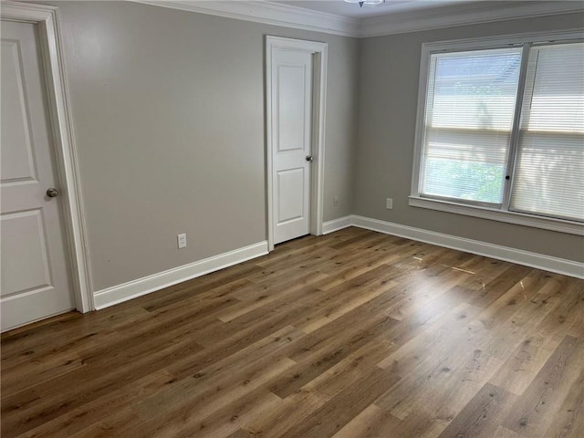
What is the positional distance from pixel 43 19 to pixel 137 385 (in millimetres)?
2288

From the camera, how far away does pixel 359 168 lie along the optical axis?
523 cm

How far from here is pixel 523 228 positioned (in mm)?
4016

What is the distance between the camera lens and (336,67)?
4711 millimetres

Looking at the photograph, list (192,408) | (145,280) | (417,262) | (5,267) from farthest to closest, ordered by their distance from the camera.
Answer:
(417,262) → (145,280) → (5,267) → (192,408)

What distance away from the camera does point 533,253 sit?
3.99 meters

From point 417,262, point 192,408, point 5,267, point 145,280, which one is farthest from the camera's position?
point 417,262

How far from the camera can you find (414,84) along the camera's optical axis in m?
4.54

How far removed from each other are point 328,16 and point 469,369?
11.9 feet

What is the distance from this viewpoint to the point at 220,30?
3.54m

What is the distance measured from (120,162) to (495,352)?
9.50 feet

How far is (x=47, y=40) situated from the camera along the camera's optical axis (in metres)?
2.64

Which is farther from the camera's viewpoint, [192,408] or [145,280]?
[145,280]

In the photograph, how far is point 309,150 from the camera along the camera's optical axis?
4754mm

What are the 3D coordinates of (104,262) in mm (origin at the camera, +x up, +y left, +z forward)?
(-327, 1413, 3158)

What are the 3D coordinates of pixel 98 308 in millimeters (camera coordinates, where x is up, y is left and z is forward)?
(-677, 1460, 3156)

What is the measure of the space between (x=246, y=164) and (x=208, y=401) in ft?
7.62

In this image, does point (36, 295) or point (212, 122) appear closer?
point (36, 295)

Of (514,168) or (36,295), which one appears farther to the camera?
(514,168)

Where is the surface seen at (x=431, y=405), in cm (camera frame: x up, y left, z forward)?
(-97, -72, 218)

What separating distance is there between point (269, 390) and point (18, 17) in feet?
8.68

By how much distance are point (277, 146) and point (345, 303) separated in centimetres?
187

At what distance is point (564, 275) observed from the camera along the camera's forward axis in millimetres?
3805
